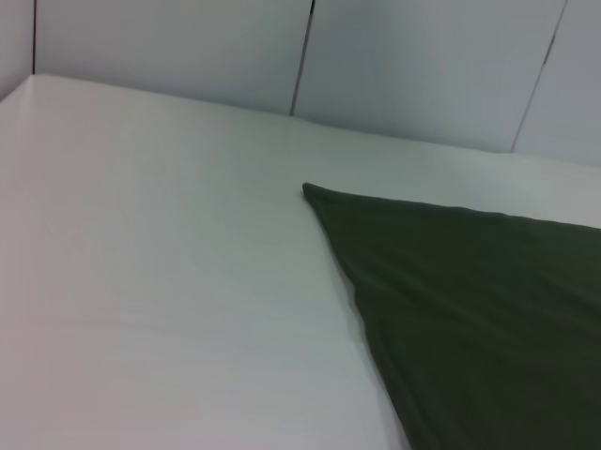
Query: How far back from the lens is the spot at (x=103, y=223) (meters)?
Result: 0.466
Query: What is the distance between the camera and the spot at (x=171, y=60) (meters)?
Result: 0.855
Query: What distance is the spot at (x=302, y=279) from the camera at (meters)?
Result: 0.447
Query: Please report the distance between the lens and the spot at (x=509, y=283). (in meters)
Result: 0.515
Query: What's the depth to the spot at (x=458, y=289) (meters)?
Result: 0.484
